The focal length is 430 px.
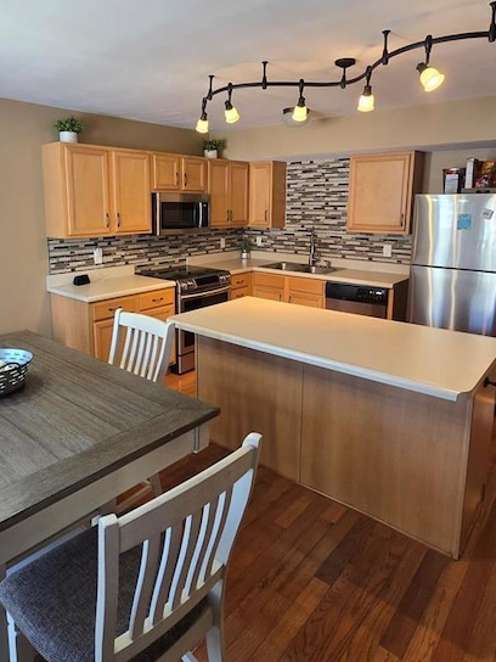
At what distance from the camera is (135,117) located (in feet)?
12.0

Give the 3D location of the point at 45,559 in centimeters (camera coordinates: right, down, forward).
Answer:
(-60, 65, 134)

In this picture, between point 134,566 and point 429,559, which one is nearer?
point 134,566

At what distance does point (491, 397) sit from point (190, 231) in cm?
319

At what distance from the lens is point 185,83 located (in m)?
2.54

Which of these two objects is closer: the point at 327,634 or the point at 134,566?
the point at 134,566

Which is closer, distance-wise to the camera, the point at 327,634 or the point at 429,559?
the point at 327,634

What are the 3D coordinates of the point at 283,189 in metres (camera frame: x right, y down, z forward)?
(0.40, -1.68, 4.87)

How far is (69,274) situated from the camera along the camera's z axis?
3650mm

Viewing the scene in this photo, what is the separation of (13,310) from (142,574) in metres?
2.96

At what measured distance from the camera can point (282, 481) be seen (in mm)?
2658

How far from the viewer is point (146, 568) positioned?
98 centimetres

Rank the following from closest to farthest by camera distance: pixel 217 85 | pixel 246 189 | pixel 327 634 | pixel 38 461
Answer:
pixel 38 461
pixel 327 634
pixel 217 85
pixel 246 189

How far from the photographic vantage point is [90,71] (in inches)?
89.2

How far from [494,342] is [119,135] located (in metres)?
3.38

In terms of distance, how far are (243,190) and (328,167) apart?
973 mm

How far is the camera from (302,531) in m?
2.32

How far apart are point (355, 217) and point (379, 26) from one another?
2.40m

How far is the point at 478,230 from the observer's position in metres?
3.30

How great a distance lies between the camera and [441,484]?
7.10ft

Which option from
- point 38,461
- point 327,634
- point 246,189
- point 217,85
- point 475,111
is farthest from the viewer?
point 246,189

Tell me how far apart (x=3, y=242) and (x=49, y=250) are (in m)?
0.39

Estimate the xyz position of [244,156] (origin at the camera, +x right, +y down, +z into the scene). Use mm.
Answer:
(-43, -1951, 4531)
